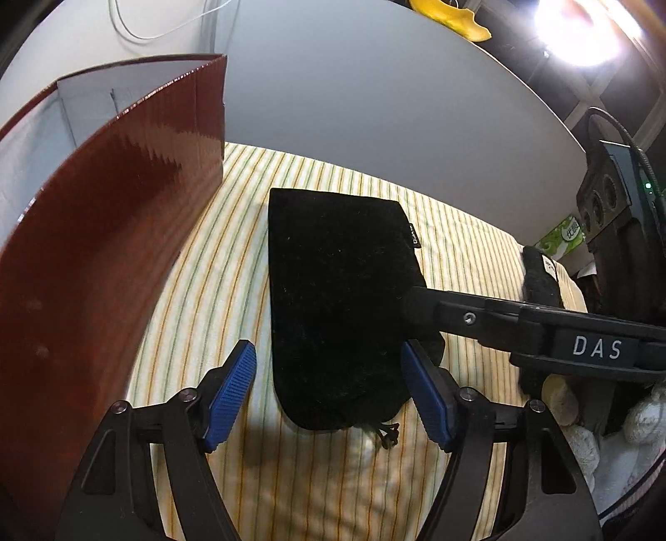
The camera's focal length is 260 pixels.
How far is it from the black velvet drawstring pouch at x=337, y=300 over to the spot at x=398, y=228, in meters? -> 0.079 m
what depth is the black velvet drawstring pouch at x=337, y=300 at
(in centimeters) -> 13.2 cm
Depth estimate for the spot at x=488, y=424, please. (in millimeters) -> 55 mm
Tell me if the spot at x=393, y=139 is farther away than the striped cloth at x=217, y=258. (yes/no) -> Yes
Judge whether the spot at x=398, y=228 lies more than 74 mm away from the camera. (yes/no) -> Yes
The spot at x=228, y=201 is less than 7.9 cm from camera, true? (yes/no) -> No
